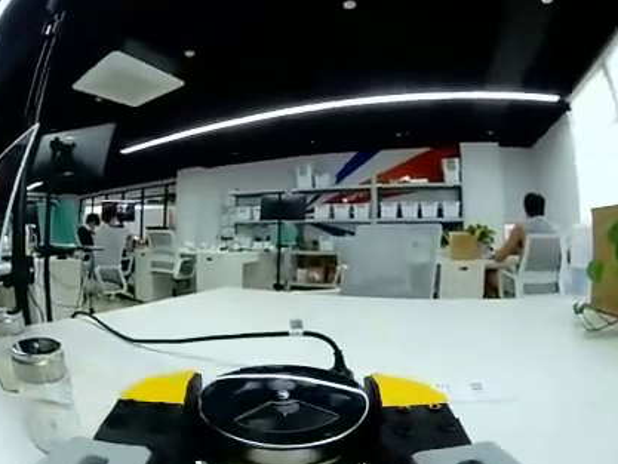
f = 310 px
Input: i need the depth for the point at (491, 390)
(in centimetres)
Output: I'd estimate 28.4 centimetres.
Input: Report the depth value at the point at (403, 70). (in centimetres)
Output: About 306.7 centimetres from the camera.
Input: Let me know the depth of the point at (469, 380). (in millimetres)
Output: Its depth is about 322 millimetres.
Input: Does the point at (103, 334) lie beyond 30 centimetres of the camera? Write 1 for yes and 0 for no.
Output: 1
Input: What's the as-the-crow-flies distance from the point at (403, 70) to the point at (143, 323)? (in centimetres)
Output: My estimate is 351.0 centimetres.
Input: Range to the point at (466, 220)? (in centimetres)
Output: About 434.6 centimetres from the camera.
